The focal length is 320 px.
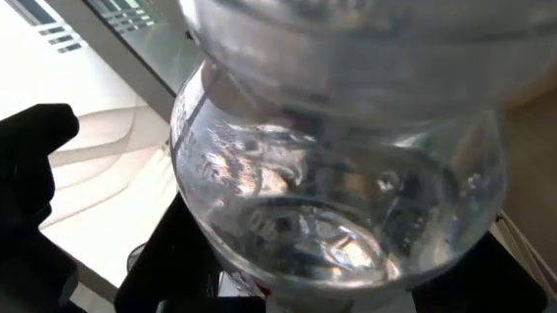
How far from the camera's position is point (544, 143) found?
600 millimetres

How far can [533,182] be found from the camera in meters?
0.557

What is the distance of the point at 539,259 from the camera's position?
0.459 metres

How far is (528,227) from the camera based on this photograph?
50.6cm

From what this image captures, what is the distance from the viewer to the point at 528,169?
1.908ft

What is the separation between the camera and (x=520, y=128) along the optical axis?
663 millimetres

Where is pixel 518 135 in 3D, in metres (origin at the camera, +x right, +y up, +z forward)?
(0.491, 0.043, 0.654)

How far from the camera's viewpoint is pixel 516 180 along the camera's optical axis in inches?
22.95

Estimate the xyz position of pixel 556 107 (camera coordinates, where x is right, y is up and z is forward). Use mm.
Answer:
(559, 99, 644)

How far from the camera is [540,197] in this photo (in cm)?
52.9

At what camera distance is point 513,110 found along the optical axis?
2.331 feet

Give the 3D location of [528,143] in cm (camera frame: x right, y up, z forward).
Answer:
(48.7, 2.6, 62.4)
